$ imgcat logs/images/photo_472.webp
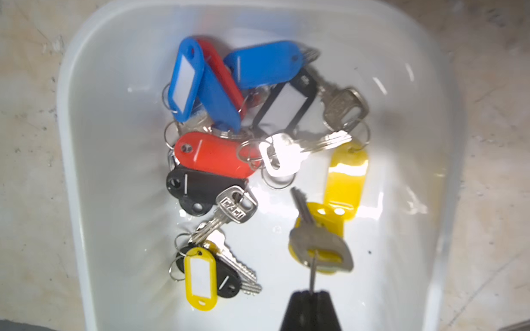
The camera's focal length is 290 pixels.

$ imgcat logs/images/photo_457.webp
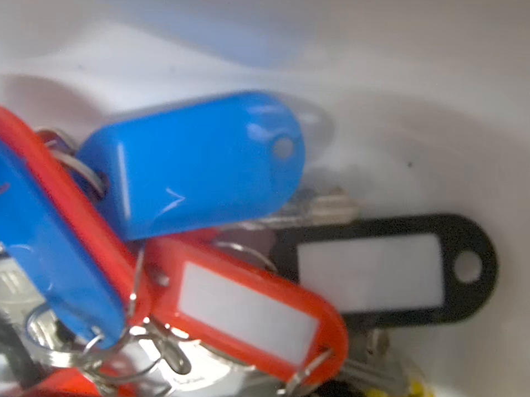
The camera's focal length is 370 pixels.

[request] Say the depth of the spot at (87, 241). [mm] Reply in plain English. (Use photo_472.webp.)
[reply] Along the camera's viewing axis, the spot at (87, 241) is 146 millimeters out.
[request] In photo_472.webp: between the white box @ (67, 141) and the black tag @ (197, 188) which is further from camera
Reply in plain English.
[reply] Of the pair the white box @ (67, 141) and the black tag @ (197, 188), the one farther out is the black tag.
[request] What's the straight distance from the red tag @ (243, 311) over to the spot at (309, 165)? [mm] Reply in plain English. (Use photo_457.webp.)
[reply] A string stretched from the red tag @ (243, 311) to the spot at (309, 165) would measure 32 millimeters.
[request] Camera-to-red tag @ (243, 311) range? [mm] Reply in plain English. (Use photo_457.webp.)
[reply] The scene depth at the red tag @ (243, 311) is 79 millimeters.
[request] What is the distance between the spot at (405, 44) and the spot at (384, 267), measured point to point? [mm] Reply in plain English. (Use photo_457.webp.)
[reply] Between the spot at (405, 44) and the spot at (384, 267), the distance is 42 millimeters.
